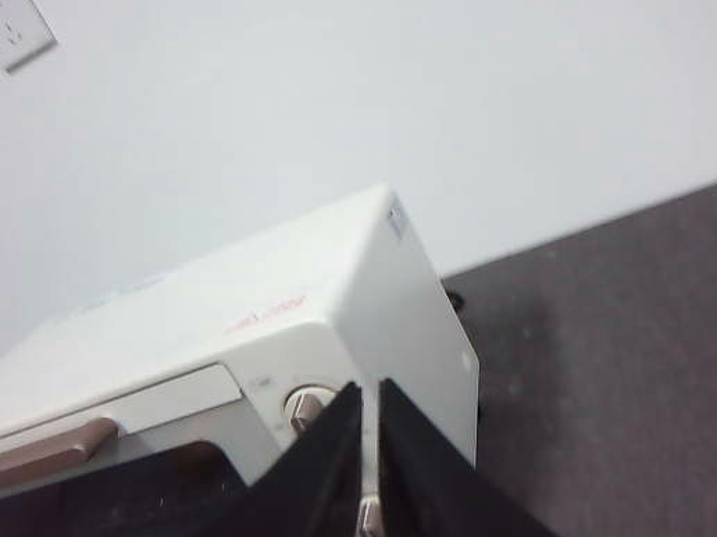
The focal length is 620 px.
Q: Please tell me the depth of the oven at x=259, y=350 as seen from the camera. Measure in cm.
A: 30.7
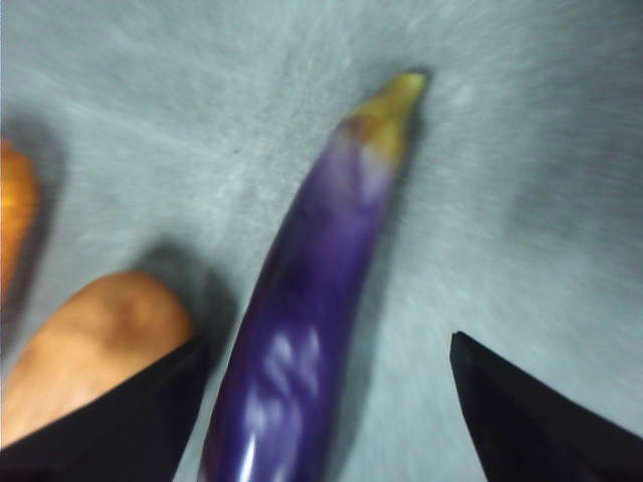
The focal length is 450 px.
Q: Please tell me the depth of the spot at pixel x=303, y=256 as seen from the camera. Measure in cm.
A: 14.6
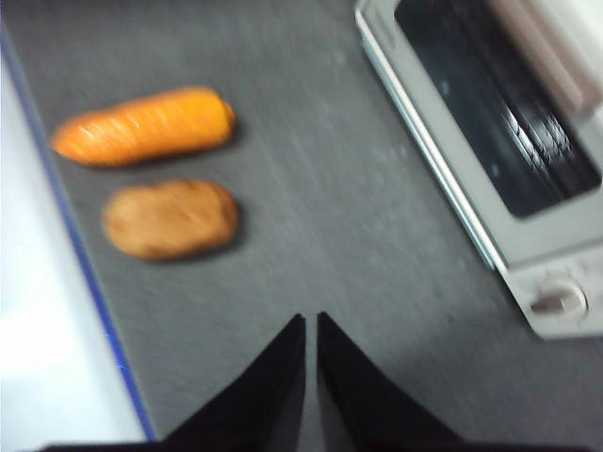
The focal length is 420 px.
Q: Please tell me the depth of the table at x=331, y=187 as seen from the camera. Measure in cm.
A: 39.5
